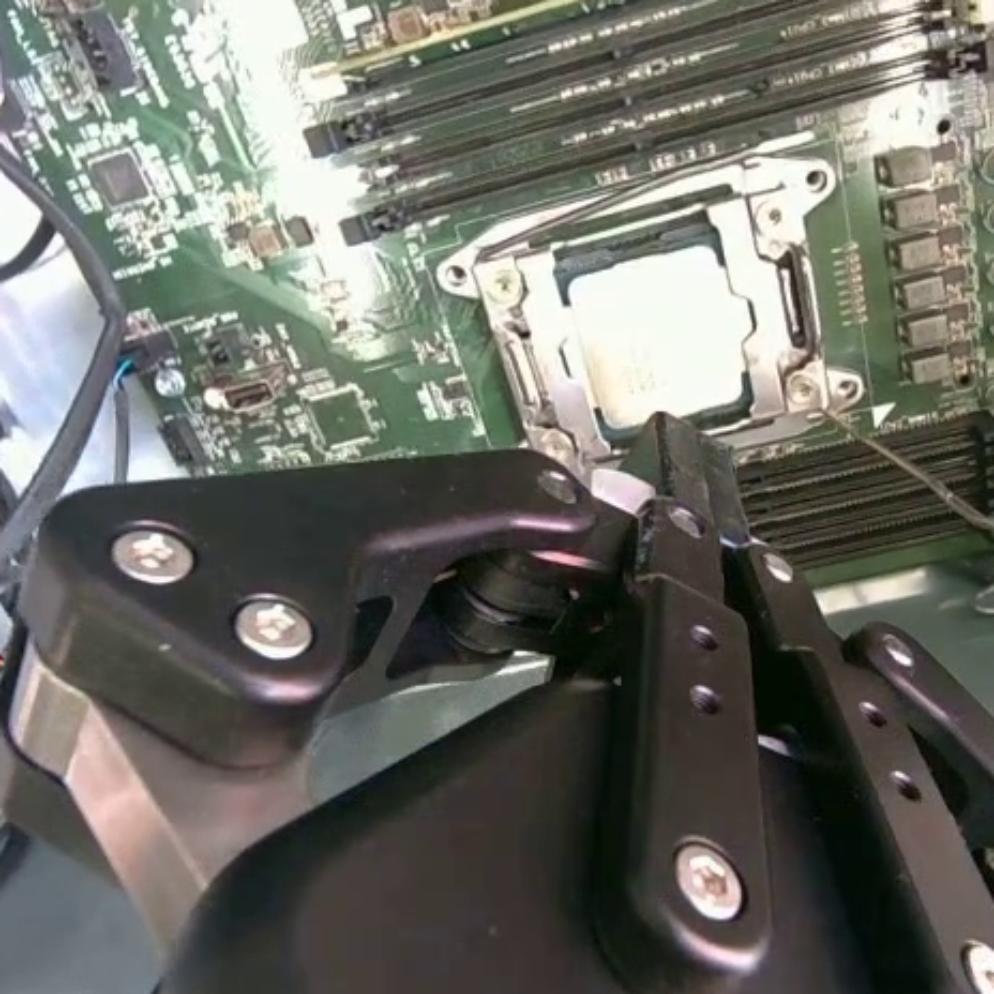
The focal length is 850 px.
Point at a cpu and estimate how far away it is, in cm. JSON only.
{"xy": [654, 345], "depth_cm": 22.4}
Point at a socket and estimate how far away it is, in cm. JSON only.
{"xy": [510, 322], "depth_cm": 22.6}
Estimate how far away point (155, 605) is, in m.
0.065
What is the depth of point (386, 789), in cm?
6.6
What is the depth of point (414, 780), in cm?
6.7
